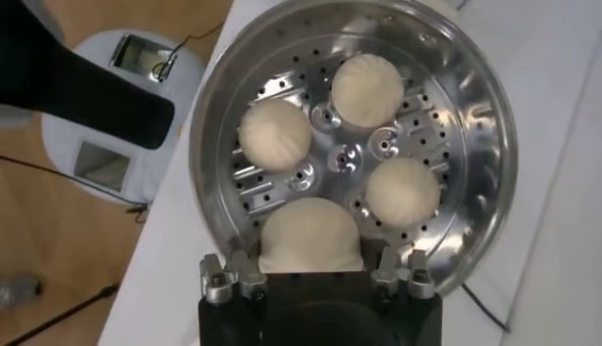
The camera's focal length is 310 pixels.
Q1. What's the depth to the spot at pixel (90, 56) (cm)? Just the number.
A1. 100.9

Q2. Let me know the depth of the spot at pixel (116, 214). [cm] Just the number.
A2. 122.1

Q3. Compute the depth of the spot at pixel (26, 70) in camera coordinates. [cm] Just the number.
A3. 62.0

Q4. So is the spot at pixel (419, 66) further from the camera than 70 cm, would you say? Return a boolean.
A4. False

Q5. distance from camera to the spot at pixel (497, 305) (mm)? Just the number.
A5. 485

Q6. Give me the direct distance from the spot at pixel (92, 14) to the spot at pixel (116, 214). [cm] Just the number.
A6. 82.5

